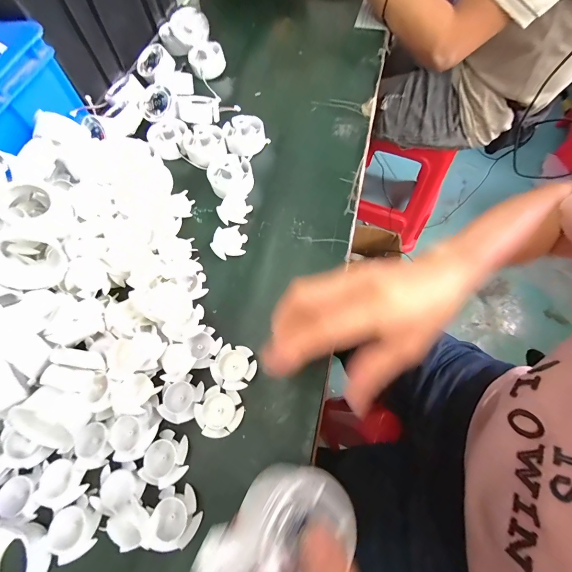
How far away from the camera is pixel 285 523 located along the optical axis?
154mm

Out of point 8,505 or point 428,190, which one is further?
point 428,190

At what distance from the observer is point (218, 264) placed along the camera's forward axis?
32.4cm

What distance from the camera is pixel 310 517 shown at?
0.160 metres

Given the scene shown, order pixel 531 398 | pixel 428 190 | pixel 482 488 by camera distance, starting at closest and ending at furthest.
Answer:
pixel 531 398, pixel 482 488, pixel 428 190

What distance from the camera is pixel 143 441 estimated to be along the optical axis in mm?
235

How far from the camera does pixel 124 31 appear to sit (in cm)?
54.2

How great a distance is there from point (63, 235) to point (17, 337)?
10.4 cm

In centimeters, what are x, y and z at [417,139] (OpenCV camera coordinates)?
(32.9, -36.8, 71.4)

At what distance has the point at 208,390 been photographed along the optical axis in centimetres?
26.0

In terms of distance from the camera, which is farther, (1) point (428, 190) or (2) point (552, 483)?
(1) point (428, 190)

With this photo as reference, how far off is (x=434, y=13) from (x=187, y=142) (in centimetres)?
45.7

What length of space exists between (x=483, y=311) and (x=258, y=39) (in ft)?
3.489

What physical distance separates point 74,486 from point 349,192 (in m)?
0.399

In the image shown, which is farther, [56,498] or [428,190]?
[428,190]

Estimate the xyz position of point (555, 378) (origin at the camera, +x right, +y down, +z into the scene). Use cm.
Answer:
(20.7, 7.1, 21.8)

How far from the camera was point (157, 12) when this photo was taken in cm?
50.3

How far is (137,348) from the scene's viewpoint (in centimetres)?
26.4

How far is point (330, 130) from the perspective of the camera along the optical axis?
0.403 meters

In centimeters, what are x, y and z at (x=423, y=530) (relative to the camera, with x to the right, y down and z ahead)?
(18.4, 32.6, 38.0)

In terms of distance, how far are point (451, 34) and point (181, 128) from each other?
0.464m

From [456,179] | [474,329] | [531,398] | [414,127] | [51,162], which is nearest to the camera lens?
[531,398]

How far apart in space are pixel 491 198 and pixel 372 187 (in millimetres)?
482
